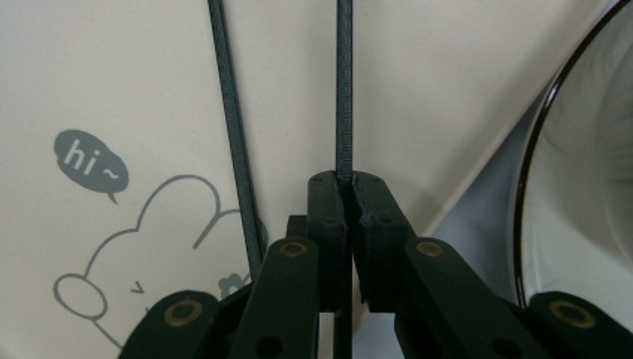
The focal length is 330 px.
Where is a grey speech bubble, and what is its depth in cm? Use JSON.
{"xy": [91, 165], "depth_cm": 12.3}
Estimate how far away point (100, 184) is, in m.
0.123
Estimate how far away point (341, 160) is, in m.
0.091
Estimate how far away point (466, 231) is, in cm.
12.0
